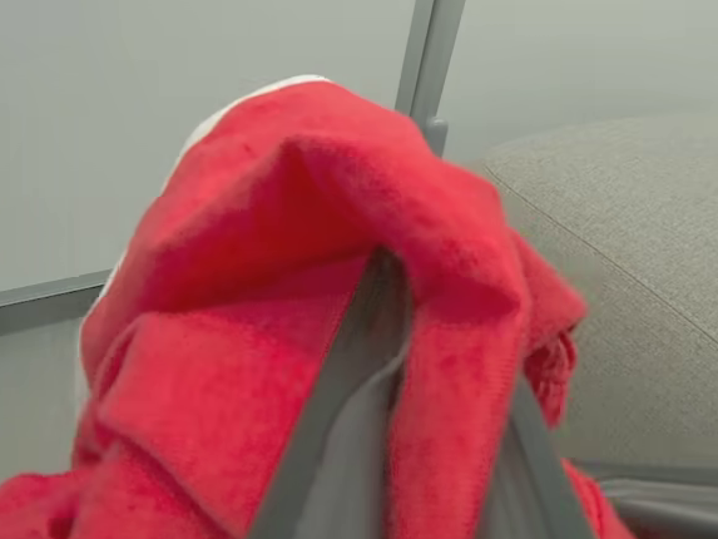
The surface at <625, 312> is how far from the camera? Approximately 442 mm.
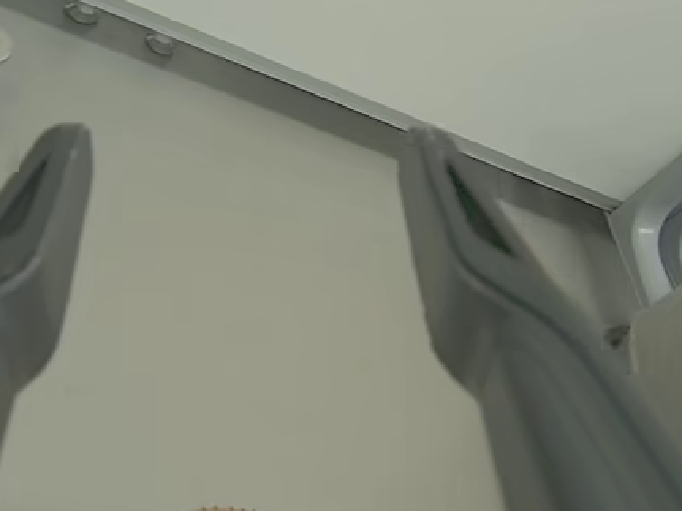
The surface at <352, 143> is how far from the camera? Approximately 886 mm.
